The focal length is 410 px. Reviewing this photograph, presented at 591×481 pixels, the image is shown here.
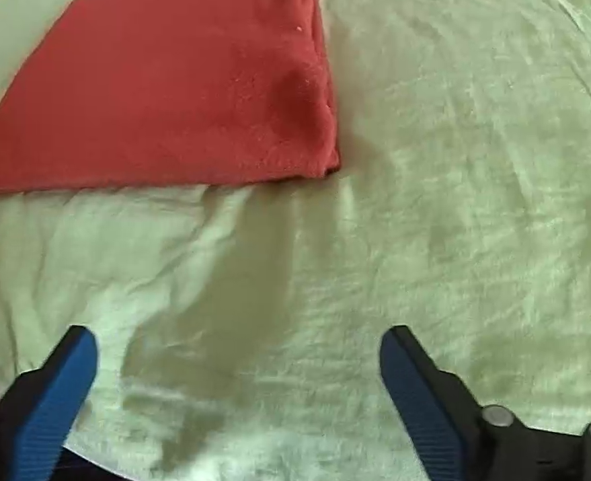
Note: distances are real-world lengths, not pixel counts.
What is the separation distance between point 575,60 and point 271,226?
206 millimetres

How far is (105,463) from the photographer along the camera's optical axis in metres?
0.164

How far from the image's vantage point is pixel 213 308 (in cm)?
17.0

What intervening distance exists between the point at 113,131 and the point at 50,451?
0.177m

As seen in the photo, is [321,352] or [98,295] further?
[98,295]

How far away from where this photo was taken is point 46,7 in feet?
1.397

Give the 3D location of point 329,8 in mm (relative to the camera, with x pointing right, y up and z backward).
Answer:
(31, 177, -285)

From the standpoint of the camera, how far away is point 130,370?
6.53 inches

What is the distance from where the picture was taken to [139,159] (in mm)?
192

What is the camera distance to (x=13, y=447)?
57mm

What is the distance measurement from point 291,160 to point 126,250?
0.092 m

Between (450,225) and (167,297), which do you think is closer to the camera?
(450,225)

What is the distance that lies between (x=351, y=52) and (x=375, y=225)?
0.134m

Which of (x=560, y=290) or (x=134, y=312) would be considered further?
(x=134, y=312)

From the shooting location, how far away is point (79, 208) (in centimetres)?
20.7

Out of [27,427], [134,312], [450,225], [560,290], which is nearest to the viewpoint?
[27,427]

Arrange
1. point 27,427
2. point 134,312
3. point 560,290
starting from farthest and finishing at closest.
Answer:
point 134,312 > point 560,290 > point 27,427

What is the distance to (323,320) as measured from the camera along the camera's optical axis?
15.0 cm

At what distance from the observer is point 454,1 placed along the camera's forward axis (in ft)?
0.813

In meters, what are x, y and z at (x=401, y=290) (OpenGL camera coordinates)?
(0.039, -0.018, -0.147)

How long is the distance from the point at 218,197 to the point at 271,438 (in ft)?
0.380

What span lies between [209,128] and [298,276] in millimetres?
83

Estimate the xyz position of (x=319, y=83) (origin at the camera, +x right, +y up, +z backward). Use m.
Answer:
(0.013, 0.074, -0.188)
